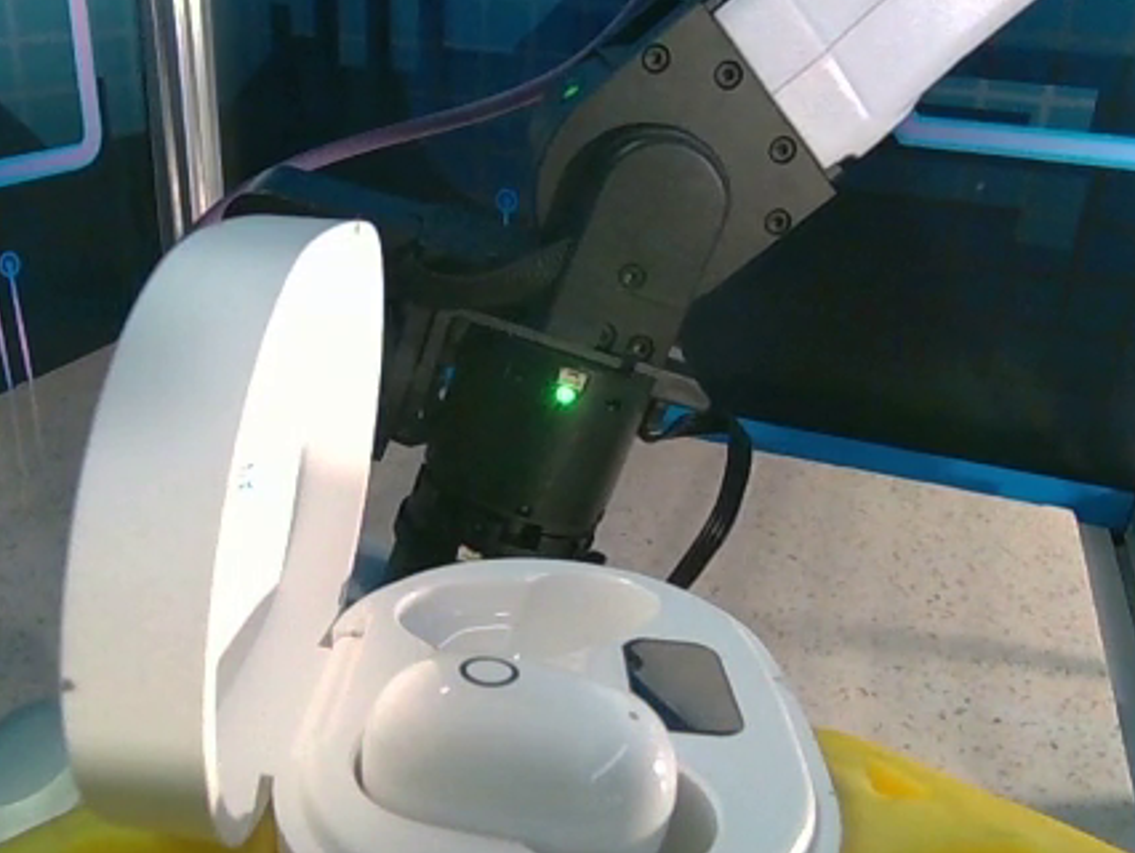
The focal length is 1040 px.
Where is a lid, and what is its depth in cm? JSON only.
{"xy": [225, 481], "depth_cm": 6.2}
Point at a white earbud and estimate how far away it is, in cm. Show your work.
Position in the image: (536, 755)
Opposite edges: (372, 709), (675, 803)
Span in the image = √((675 − 372)² + (803 − 709)²) = 317 px
Actual span ≈ 2.3 cm
Distance from the camera = focal length × actual span / span in the image = 1040 × 2.3 / 317 = 7.5 cm
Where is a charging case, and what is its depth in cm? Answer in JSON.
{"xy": [206, 702], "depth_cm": 6.3}
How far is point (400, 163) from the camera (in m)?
0.790
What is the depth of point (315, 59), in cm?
78.2
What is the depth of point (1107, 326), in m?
0.649
